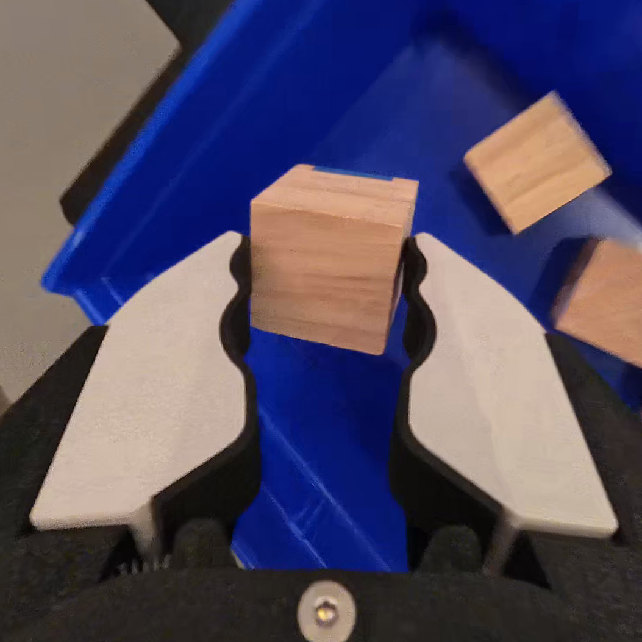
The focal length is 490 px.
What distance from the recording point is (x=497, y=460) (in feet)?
0.234

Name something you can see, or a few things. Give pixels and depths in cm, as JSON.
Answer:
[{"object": "wooden cube", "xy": [327, 270], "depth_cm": 12.4}, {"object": "pale table", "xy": [13, 89], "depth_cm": 32.7}, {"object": "blue bin", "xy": [304, 77], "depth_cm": 19.7}]

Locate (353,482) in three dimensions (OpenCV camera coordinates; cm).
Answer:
(1.7, 7.9, 25.8)

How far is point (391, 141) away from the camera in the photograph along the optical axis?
9.47 inches

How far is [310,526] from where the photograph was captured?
0.220m

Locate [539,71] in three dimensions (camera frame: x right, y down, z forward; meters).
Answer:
(0.092, -0.106, 0.193)

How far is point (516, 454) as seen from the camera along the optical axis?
0.072 m

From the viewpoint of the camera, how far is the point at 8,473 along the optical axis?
0.070m

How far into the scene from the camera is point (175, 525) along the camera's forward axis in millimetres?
69

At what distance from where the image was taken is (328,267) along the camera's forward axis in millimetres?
124

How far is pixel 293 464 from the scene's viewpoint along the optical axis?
235 millimetres
